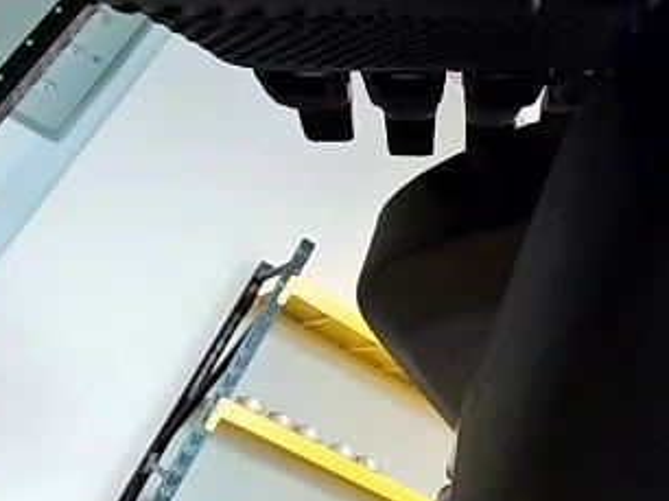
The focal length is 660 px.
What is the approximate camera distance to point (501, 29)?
6.4 cm

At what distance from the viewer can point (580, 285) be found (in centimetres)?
6.7

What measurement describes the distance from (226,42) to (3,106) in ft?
2.980

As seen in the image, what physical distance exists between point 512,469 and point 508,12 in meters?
0.053

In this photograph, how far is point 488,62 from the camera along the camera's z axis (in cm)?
7.6

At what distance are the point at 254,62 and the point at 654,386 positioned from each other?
0.207 ft

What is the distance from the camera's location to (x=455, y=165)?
4.79 inches

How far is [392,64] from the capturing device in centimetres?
8.2

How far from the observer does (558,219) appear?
7.2 cm

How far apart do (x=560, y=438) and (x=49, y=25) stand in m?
0.961

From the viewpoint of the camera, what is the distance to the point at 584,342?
68 millimetres

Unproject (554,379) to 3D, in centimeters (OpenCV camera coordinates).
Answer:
(2.4, 1.4, 7.2)

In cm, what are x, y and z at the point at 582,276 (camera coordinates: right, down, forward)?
(2.6, 0.3, 6.7)

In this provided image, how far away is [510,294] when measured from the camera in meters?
0.087

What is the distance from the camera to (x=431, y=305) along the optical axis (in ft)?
0.415

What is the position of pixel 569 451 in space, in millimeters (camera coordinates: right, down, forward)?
(26, 23, 73)

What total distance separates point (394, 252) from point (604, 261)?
0.069 m

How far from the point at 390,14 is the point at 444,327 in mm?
75
